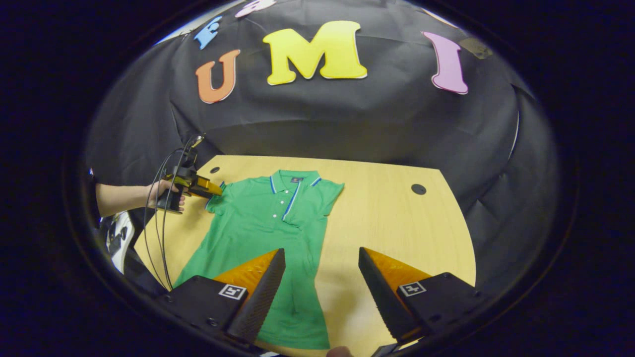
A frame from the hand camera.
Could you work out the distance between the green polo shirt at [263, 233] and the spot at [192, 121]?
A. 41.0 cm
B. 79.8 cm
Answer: B
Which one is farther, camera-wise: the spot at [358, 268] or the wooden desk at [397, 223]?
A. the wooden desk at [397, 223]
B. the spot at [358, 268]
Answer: A
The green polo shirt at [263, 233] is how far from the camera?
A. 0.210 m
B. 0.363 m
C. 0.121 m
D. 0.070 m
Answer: B
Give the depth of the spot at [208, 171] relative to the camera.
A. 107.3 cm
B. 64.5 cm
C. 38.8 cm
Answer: B
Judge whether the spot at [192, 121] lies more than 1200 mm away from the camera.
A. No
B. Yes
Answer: A
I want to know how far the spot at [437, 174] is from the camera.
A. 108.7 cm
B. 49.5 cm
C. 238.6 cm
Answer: B
